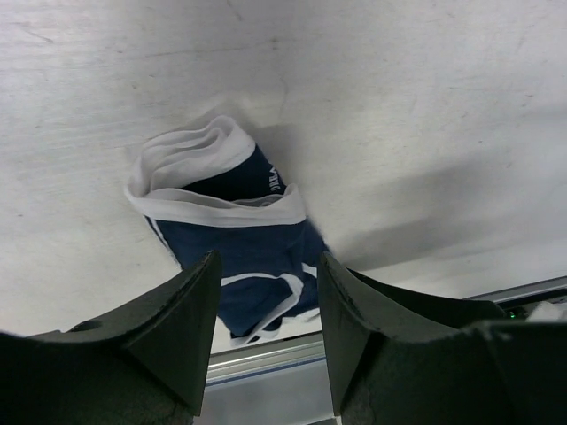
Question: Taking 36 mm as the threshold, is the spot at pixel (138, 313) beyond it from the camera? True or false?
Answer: True

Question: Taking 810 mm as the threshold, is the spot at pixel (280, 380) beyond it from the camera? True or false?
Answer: False

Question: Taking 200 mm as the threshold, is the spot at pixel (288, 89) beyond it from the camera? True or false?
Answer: False

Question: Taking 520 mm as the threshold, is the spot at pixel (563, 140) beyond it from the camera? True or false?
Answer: False

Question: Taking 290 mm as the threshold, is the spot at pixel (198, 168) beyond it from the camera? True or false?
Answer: False

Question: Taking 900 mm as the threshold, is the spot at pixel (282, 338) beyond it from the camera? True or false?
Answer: False

